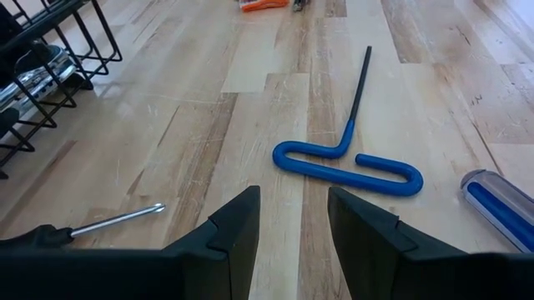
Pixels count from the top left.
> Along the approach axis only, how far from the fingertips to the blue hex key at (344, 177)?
Roughly 7 cm
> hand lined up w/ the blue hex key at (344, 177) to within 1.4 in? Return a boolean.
False
